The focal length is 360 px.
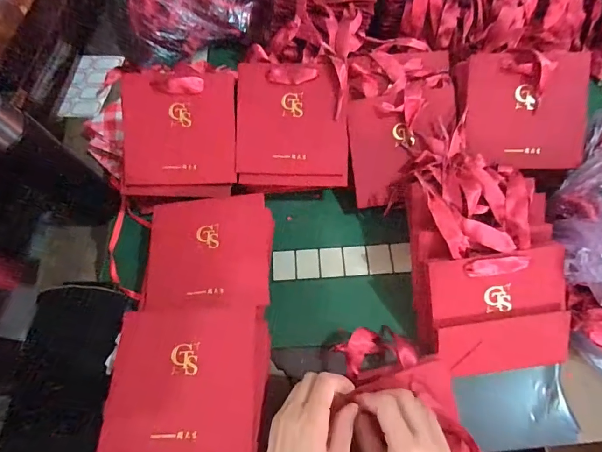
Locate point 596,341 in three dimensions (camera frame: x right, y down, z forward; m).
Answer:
(0.318, 0.124, 0.391)

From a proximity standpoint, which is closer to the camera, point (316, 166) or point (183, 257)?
point (183, 257)

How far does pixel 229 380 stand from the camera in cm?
36.0

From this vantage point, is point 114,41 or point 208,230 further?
point 114,41

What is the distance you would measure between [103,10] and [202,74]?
1.227ft

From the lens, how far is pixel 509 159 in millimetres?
444

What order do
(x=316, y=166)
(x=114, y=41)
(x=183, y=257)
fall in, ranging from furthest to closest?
1. (x=114, y=41)
2. (x=316, y=166)
3. (x=183, y=257)

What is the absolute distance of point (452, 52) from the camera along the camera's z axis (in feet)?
1.798

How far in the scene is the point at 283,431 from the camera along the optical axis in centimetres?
31.6

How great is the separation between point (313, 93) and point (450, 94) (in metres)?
0.179

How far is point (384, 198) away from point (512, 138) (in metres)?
0.172

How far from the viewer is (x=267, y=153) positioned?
0.470 meters

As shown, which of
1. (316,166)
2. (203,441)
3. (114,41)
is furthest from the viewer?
(114,41)

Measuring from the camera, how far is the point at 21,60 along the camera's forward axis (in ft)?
1.434

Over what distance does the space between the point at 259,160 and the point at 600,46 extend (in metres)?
0.547

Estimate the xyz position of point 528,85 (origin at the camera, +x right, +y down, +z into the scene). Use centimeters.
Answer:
(27.7, -17.2, 44.3)

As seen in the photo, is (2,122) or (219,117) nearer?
(2,122)

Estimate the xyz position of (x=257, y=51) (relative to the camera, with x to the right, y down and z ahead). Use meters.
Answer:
(-0.053, -0.216, 0.450)

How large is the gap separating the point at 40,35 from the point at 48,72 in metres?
0.043

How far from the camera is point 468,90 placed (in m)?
0.455

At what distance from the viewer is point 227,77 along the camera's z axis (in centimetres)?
45.9

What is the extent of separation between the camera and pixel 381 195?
1.587ft

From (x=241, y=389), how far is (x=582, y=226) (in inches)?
15.56
